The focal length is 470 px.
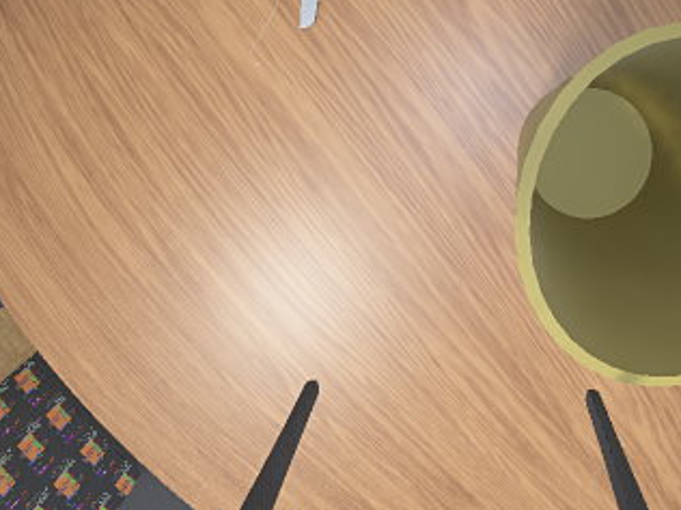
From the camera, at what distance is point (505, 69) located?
16.6 centimetres

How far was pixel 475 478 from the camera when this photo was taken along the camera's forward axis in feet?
0.79

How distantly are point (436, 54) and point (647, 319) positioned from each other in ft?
0.41

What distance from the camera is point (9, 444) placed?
4.283 ft

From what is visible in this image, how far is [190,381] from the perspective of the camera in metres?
0.26

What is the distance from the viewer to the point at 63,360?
0.29 meters

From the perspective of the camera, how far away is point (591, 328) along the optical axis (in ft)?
0.34

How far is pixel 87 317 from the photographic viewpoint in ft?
0.87

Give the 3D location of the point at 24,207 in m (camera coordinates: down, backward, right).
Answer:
(-0.029, -0.249, -0.199)

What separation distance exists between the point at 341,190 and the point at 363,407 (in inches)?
4.52

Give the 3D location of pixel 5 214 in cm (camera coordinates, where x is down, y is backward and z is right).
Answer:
(-2.7, -25.6, -22.2)

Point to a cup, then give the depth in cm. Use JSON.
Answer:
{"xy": [675, 203], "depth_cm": 13.8}

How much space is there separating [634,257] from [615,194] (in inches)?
1.55

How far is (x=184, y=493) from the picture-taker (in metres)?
0.31
